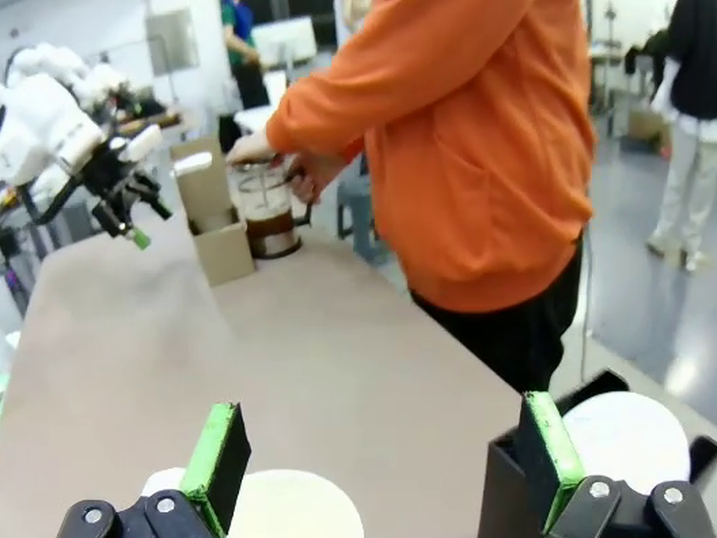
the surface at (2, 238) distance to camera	2.0 metres
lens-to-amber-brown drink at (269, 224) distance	0.8 metres
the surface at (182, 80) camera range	5.7 metres
